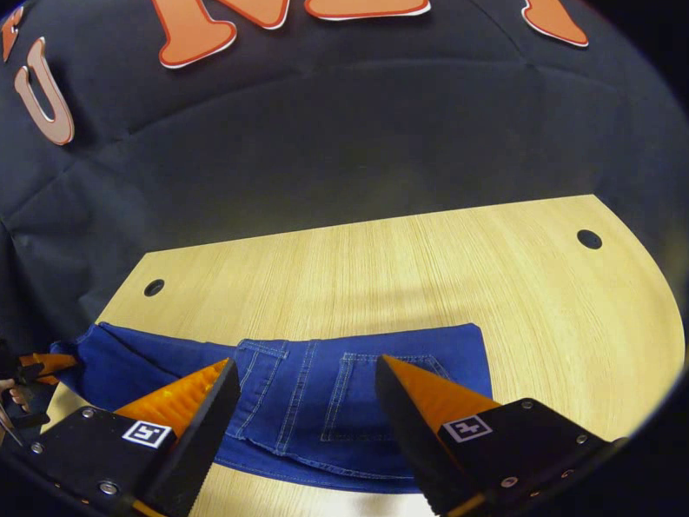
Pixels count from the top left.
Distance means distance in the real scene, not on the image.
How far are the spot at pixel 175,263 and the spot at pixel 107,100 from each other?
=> 436 millimeters.
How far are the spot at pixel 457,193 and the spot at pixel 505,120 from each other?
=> 173 millimeters.
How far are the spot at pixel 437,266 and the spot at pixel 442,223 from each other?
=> 108 millimeters.
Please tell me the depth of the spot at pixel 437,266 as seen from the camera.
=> 407 millimeters.
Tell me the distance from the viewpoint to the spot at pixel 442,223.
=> 469 millimeters.
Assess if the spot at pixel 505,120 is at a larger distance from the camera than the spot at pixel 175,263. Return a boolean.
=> False
